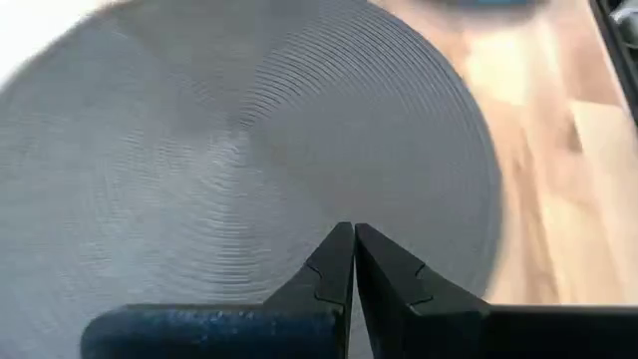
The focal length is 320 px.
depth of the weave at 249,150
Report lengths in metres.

0.239

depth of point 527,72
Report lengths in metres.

0.305

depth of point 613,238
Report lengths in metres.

0.237

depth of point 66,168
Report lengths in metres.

0.220

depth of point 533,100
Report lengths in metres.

0.289

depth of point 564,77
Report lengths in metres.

0.307

